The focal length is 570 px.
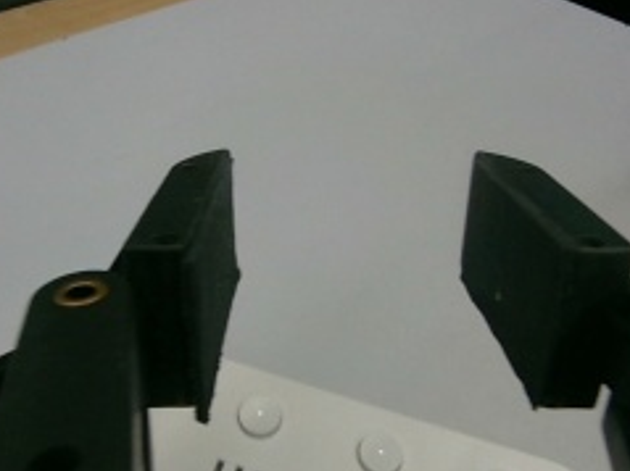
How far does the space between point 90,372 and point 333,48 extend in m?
0.404

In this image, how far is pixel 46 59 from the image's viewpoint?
38.4 centimetres

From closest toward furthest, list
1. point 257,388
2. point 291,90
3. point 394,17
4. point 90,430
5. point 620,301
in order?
point 90,430
point 620,301
point 257,388
point 291,90
point 394,17

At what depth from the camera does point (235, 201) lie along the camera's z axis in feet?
1.018

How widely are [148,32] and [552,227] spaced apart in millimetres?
402

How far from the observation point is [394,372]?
248mm

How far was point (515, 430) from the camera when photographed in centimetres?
23.6

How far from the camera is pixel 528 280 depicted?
0.289 feet

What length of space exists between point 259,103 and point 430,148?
0.115 metres

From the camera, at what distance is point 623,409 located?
3.07 inches

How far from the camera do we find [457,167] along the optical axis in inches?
13.75

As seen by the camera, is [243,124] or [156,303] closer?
[156,303]

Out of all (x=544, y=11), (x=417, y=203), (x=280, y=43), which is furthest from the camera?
(x=544, y=11)

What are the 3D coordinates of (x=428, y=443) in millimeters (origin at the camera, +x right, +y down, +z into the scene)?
(39, 71, 196)

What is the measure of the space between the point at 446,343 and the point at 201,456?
12.5 centimetres

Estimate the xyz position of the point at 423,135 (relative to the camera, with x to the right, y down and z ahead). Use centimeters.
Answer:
(7.0, -6.5, 36.8)

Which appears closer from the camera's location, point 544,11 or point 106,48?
point 106,48

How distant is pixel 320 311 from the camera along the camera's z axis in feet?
0.874

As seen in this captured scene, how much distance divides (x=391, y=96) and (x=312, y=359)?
0.217m

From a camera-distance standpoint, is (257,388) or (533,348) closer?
(533,348)

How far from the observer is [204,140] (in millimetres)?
342

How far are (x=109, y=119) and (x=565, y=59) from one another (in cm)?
35.2

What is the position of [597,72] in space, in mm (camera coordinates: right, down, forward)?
(222, -129, 448)
